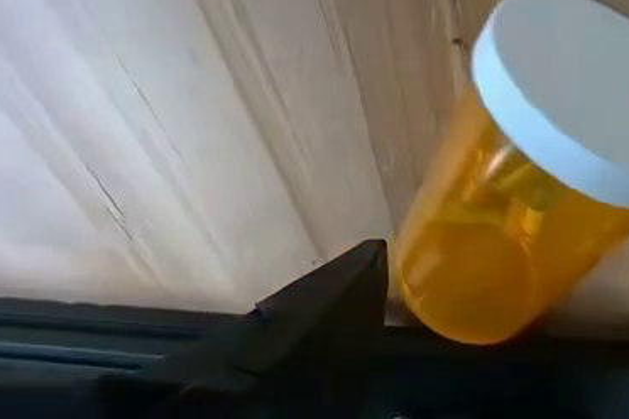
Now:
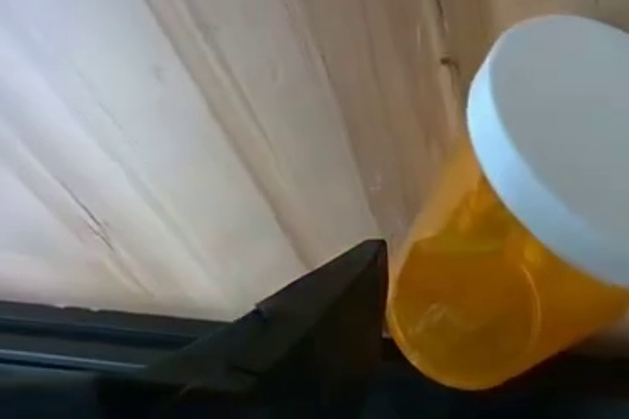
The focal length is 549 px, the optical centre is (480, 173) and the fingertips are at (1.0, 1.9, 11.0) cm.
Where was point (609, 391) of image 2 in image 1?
[604, 363]
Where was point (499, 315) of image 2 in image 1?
[499, 280]
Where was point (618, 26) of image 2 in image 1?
[601, 2]
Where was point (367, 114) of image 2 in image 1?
[385, 94]
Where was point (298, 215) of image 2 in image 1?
[315, 198]
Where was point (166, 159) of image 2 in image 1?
[192, 142]
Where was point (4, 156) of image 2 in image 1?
[30, 138]
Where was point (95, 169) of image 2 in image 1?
[122, 153]
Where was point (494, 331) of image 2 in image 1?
[495, 294]
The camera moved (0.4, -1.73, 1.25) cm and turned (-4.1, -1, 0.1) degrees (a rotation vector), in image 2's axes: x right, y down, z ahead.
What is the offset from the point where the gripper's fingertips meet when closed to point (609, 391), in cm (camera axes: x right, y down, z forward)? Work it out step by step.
Match in image 1: (604, 363)
Lens distortion: small
With the camera's turn undone = (604, 363) rotated by (4.1, 1, -0.1) degrees = (612, 320)
Disparity in y = 320 − 391 = -71 px
Pixels from centre = 320 − 173 = 147 px
Depth = (focal length × move down − pixels from centre × move ahead) ÷ disparity = (549 × (-1.73) − 147 × 1.25) ÷ (-71) = (-949.77 − 183.75) ÷ (-71) = -1133.52 ÷ (-71) = 16.0 cm
Right of the camera = (x − centre x) × depth ÷ focal length = (609 − 480) × 16.0 ÷ 549 = 3.8 cm
Down from the camera = (y − centre y) × depth ÷ focal length = (391 − 173) × 16.0 ÷ 549 = 6.4 cm
Offset = (right, down, depth) − fingertips = (3.8, 6.4, 16.0) − (1.0, 1.9, 11.0) = (2.8, 4.5, 5.0) cm
Between the fingers? no
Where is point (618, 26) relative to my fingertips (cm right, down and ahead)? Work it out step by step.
Match in image 1: (601, 2)
Lens distortion: small
With the camera's turn undone = (601, 2) rotated by (4.1, 1, -0.1) degrees = (614, -43)
Disparity in y = -43 − 26 = -69 px
Pixels from centre = -43 − 173 = -216 px
Depth = (focal length × move down − pixels from centre × move ahead) ÷ disparity = (549 × (-1.73) − (-216) × 1.25) ÷ (-69) = (-949.77 − (-270)) ÷ (-69) = -679.77 ÷ (-69) = 9.9 cm
Right of the camera = (x − centre x) × depth ÷ focal length = (618 − 480) × 9.9 ÷ 549 = 2.5 cm
Down from the camera = (y − centre y) × depth ÷ focal length = (26 − 173) × 9.9 ÷ 549 = -2.7 cm
Offset = (right, down, depth) − fingertips = (2.5, -2.7, 9.9) − (1.0, 1.9, 11.0) = (1.5, -4.6, -1.1) cm
Between the fingers? no
